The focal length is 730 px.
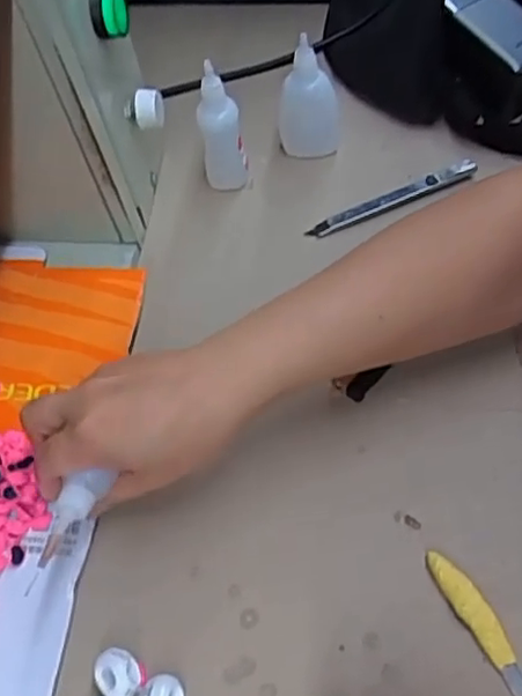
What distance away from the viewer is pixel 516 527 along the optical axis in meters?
0.393

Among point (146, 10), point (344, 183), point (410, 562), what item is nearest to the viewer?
point (410, 562)

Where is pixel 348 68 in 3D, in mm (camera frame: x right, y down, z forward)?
(72, -225, 594)

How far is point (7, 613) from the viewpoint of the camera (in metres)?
0.382

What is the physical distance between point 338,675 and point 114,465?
0.154m

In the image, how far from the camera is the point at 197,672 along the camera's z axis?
0.372m

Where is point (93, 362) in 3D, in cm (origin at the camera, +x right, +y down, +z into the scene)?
(-10.3, 0.9, 45.4)

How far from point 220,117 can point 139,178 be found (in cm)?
7.6

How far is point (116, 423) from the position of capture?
353 millimetres

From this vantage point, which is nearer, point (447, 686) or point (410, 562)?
point (447, 686)

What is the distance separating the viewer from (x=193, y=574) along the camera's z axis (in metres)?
0.399

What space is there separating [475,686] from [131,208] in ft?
1.213

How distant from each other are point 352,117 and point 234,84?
0.376 feet

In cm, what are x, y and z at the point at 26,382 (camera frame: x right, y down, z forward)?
(-14.5, 2.2, 45.6)

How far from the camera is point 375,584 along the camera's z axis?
1.253 feet

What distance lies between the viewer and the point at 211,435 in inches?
13.97

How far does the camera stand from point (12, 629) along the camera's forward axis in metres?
0.378

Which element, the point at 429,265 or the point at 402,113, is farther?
the point at 402,113

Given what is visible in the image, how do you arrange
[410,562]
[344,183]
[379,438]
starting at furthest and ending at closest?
1. [344,183]
2. [379,438]
3. [410,562]

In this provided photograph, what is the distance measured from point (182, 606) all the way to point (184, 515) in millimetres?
51

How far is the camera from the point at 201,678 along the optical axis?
1.214 ft

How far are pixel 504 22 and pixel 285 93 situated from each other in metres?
0.178

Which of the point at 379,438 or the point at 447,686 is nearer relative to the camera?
the point at 447,686
